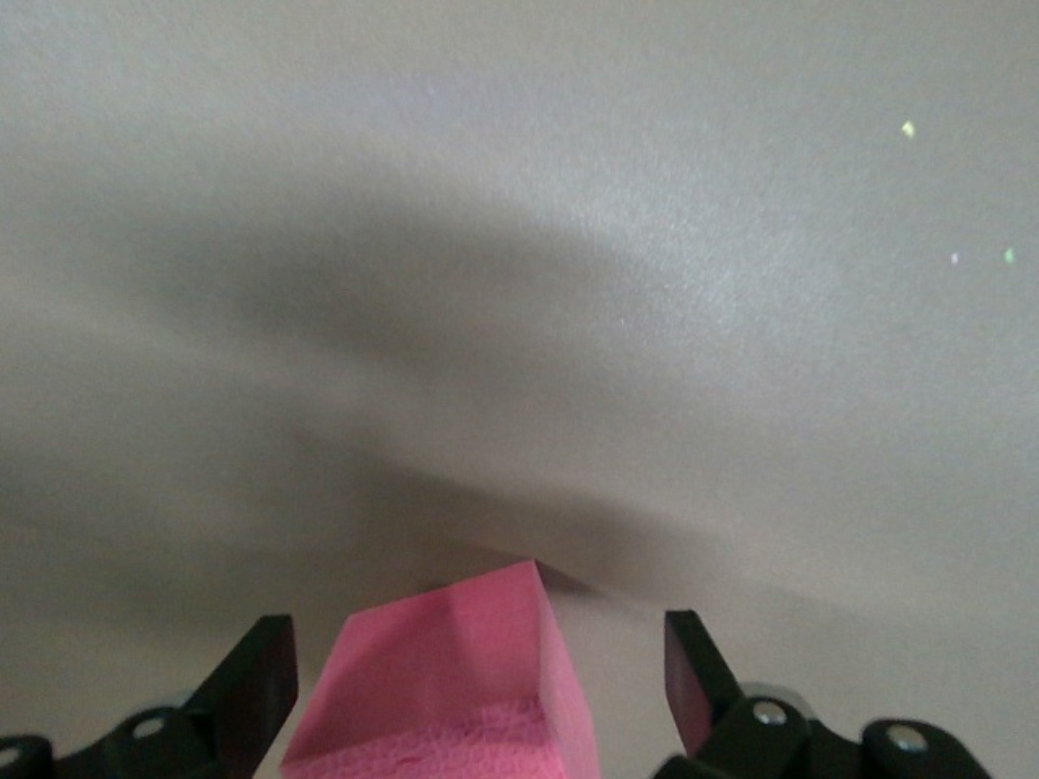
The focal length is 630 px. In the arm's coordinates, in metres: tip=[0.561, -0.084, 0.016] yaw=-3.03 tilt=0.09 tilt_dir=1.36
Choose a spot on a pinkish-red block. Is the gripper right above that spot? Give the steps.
Pinkish-red block: pixel (455, 688)
Going straight down, the gripper lands at: (482, 620)
Gap right in the image: about -0.002 m
Gap up in the image: about 0.005 m (as if seen from straight overhead; perspective puts the point's pixel below the landing spot)
Image right, in the arm's axes = (cos(yaw), sin(yaw)) = (cos(-3.03), sin(-3.03)) = (-0.994, -0.111)
Image up, in the arm's axes = (-sin(yaw), cos(yaw)) = (0.111, -0.994)
Move = gap right * image right + gap up * image up = -0.002 * (-0.994, -0.111) + 0.005 * (0.111, -0.994) = (0.003, -0.005) m
New position = tip + move = (0.561, -0.084) + (0.003, -0.005) = (0.564, -0.089) m
Length of the move = sqrt(0.003^2 + (-0.005)^2) = 0.006 m
Lined up (within 0.02 m)? 0.006 < 0.02, so yes
